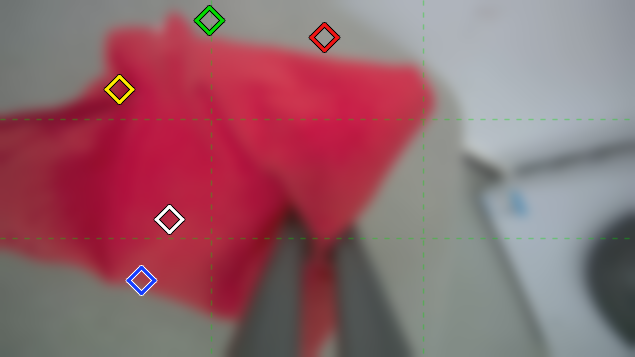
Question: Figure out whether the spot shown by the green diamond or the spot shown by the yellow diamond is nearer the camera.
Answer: The spot shown by the yellow diamond is nearer.

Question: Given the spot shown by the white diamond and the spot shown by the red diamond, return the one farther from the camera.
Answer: The spot shown by the red diamond is the more distant one.

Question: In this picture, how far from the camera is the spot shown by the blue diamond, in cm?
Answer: 14.9cm or so.

